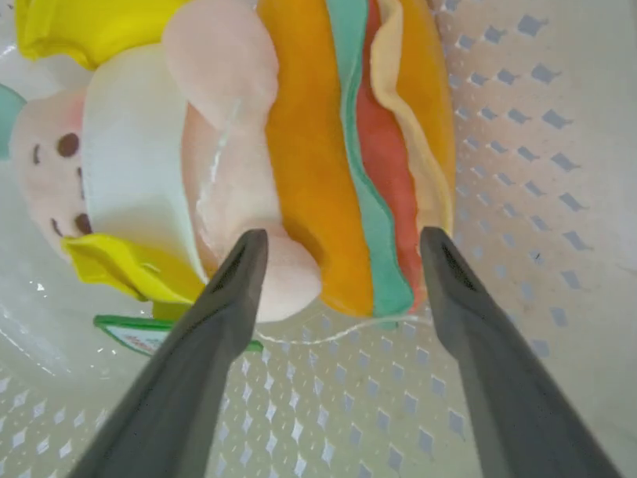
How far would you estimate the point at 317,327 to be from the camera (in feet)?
0.638

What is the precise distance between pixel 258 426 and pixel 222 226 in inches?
3.87

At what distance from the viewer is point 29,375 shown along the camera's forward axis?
22.5 cm

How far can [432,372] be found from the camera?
0.470ft

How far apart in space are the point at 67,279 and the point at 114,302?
0.087 feet

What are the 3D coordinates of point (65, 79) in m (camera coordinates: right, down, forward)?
(-0.113, -0.072, 0.175)

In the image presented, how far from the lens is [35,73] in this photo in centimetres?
17.5

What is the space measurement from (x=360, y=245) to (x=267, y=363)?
0.106 meters

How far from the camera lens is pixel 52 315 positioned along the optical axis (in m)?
0.226

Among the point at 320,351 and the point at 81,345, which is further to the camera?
the point at 81,345

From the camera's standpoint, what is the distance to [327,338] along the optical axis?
0.188 metres

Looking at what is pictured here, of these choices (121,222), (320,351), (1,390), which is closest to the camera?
(121,222)

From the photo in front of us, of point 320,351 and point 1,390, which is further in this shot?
point 1,390

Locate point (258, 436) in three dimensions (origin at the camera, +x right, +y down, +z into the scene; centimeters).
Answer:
(-2.5, 8.3, 16.8)

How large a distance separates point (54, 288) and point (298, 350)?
0.456ft

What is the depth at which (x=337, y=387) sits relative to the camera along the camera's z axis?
6.48 inches

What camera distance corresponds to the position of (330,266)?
0.124 meters

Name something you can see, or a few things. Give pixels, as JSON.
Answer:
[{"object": "basket", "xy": [520, 139]}, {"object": "orange hamburger plush", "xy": [316, 139]}]
